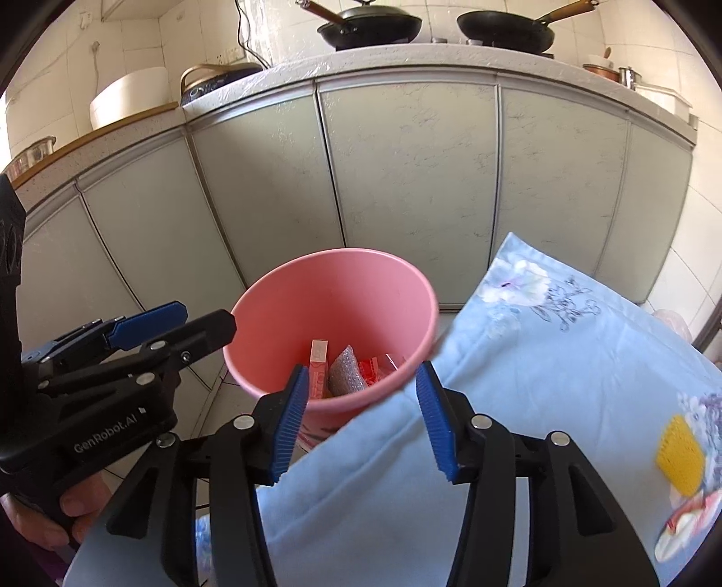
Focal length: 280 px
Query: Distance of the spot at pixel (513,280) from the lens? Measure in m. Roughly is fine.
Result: 0.27
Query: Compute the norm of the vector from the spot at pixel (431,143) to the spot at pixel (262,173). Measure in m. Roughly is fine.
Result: 0.42
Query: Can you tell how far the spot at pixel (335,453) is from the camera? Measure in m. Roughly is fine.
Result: 0.17
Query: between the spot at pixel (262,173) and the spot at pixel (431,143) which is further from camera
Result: spot at pixel (262,173)
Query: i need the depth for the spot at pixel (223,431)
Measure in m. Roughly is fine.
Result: 0.07
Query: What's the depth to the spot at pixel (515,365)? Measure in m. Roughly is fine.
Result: 0.21
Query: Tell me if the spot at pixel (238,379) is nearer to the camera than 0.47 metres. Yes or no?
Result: yes
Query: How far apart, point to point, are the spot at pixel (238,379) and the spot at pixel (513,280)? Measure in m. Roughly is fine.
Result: 0.29
